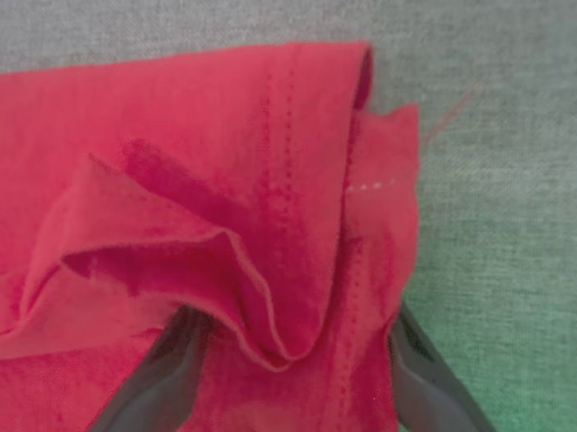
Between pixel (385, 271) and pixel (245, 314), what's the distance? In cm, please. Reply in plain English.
The distance is about 3.4 centimetres.
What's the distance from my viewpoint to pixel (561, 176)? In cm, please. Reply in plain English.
Maybe 8.4 centimetres.
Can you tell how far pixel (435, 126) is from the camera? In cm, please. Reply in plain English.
Pixel (435, 126) sits about 9.0 centimetres away.
